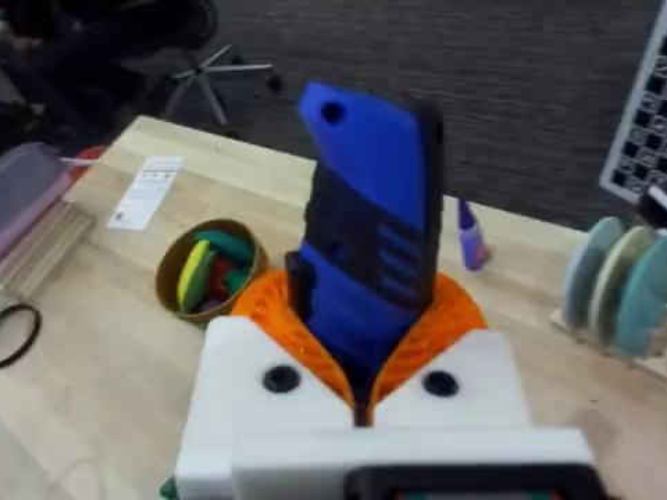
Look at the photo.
Distance of point <261, 161> from the lens?
(A) 0.24m
(B) 0.44m
(C) 0.84m
Answer: (C) 0.84m
Range to point <613, 132>?
(A) 3.44m
(B) 1.77m
Answer: (B) 1.77m
Does point <191, 136> appear closer to the camera than point <203, 85> in this picture?
(A) Yes
(B) No
Answer: (A) Yes
Out of point <238, 153> and point <545, 207>, which one is the farther away?
(A) point <545, 207>
(B) point <238, 153>
Answer: (A) point <545, 207>
Measure the straight-line distance from point <191, 136> to point <203, 85>.
(A) 0.72m
(B) 1.46m
(C) 0.36m
(D) 2.97m
Answer: (B) 1.46m
Can you measure point <261, 161> to point <527, 22>?
(A) 1.16m
(B) 1.93m
(C) 0.42m
(D) 0.69m
Answer: (B) 1.93m
